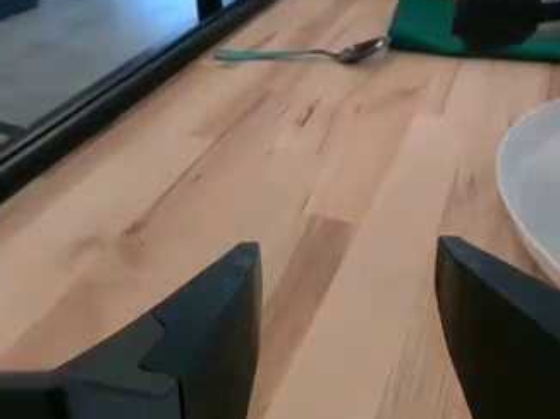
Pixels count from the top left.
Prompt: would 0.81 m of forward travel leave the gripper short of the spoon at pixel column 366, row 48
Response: nope

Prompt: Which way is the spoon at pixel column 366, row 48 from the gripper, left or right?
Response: right

